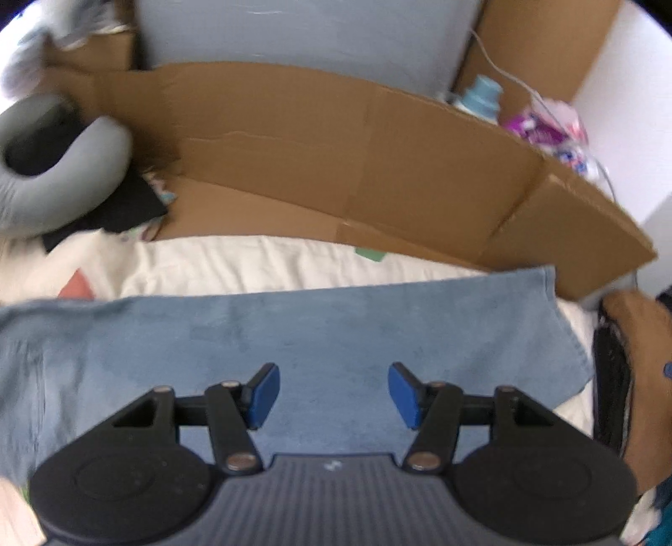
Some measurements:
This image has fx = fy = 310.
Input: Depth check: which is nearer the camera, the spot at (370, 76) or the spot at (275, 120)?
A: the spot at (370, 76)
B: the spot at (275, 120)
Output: A
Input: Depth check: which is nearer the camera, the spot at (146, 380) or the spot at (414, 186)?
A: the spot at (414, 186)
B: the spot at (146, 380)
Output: B
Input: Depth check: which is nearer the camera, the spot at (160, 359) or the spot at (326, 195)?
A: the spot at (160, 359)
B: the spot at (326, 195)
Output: A
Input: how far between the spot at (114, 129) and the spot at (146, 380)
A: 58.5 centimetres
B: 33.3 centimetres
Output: B
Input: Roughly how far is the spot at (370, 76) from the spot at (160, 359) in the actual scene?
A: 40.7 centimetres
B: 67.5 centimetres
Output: A
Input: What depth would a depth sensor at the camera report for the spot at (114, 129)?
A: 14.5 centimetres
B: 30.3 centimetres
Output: B
